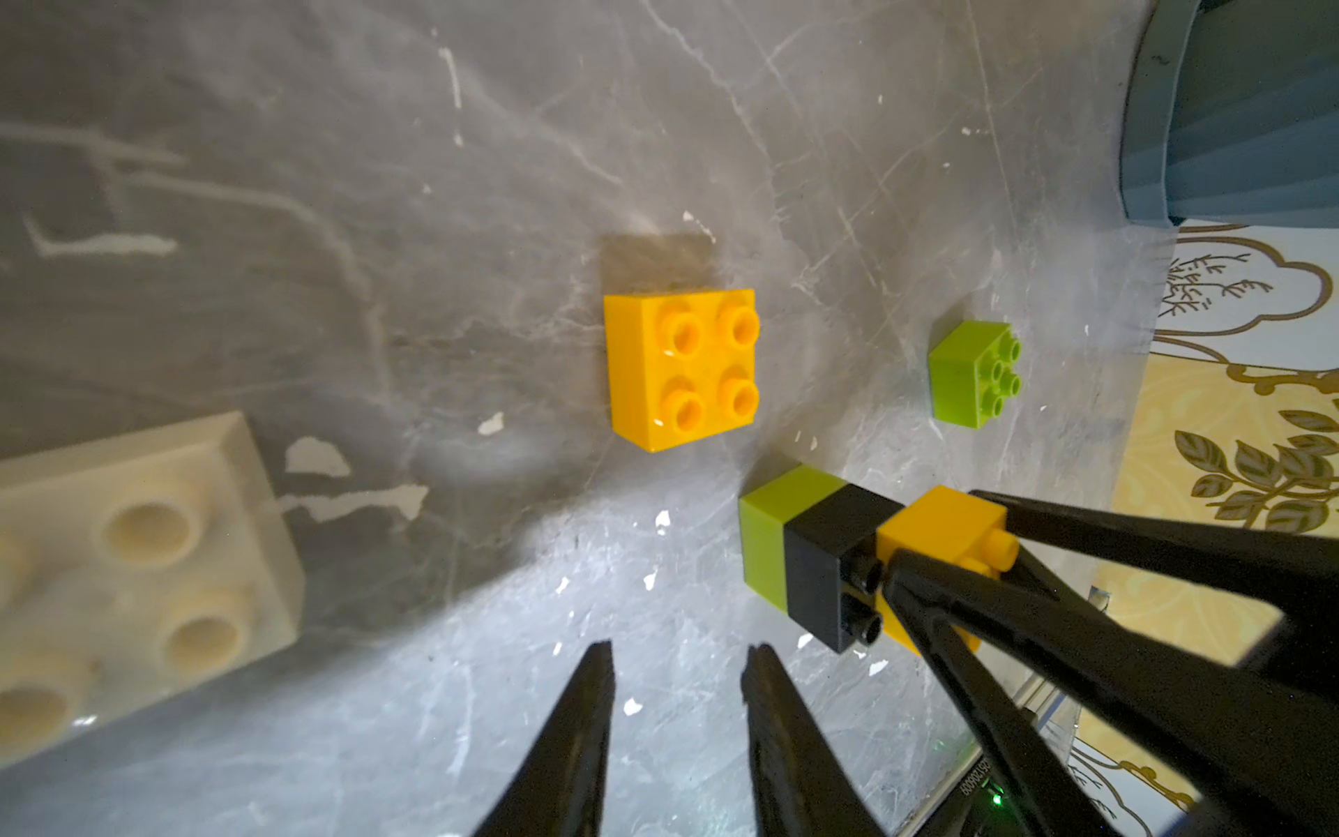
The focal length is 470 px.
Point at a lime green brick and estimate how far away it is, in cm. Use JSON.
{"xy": [792, 492], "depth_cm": 14.7}
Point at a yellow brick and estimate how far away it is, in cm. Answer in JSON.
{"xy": [681, 341], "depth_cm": 10.0}
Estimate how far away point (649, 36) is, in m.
0.103
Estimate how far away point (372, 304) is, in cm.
8.4
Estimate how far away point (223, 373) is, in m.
0.075
